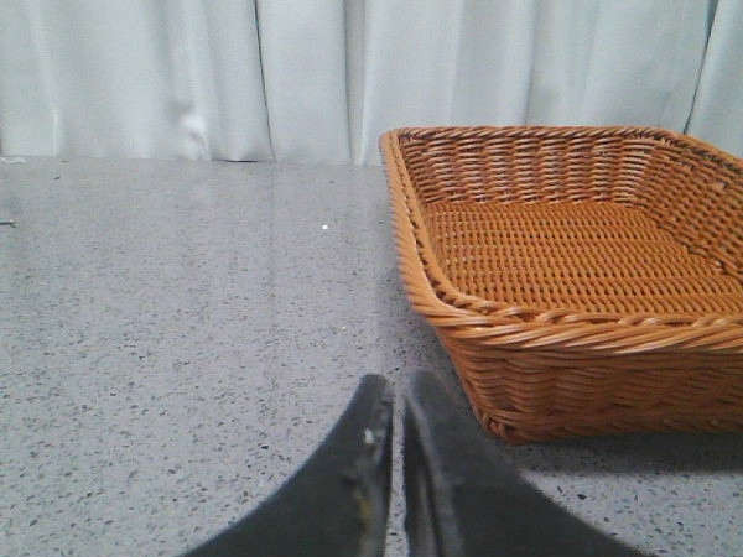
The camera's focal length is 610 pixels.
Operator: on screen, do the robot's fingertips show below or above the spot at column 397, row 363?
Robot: below
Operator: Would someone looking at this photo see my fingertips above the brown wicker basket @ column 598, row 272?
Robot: no
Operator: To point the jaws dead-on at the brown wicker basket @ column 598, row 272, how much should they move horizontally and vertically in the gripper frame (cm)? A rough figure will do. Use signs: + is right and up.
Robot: [13, -6]
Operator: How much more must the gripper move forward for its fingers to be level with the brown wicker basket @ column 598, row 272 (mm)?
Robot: 251
